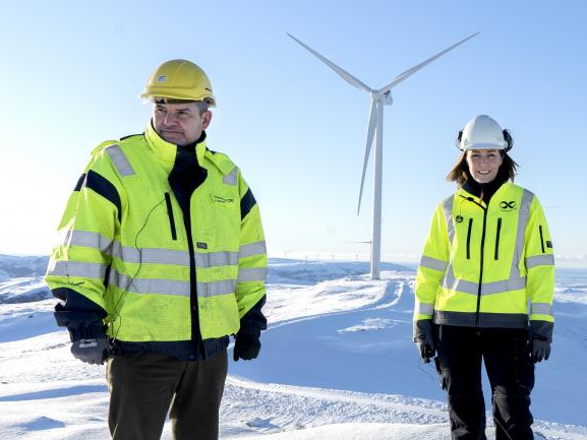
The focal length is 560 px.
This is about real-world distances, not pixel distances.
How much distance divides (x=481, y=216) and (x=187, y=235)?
6.27 ft

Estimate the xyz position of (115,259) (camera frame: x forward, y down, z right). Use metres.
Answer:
(2.42, 0.17, -0.77)

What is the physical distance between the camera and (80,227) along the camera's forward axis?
230 cm

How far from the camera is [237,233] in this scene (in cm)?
275

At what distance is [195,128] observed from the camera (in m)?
2.70

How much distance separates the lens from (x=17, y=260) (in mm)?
70311

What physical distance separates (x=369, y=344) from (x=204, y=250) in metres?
7.71

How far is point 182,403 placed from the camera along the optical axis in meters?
2.56

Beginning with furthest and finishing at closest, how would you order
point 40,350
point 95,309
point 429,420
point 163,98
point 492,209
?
point 40,350, point 429,420, point 492,209, point 163,98, point 95,309

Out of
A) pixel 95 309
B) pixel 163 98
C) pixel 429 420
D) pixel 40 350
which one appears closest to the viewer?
pixel 95 309

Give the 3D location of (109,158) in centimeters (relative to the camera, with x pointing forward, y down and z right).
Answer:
(247, -27, -81)

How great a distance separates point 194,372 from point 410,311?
10.8 m

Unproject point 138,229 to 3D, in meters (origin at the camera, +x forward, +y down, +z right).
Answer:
(2.41, 0.04, -0.66)

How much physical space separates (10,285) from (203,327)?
129ft

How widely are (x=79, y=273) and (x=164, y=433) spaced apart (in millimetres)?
2271

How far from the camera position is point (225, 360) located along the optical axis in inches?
105

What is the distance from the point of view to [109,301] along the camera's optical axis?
95.7 inches

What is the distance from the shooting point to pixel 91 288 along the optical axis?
7.43 ft

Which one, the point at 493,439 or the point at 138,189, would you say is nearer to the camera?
the point at 138,189

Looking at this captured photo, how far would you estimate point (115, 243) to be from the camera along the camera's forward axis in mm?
2427

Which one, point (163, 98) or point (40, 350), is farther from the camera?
point (40, 350)

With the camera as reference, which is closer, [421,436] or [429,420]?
[421,436]

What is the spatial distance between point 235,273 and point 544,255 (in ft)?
6.17
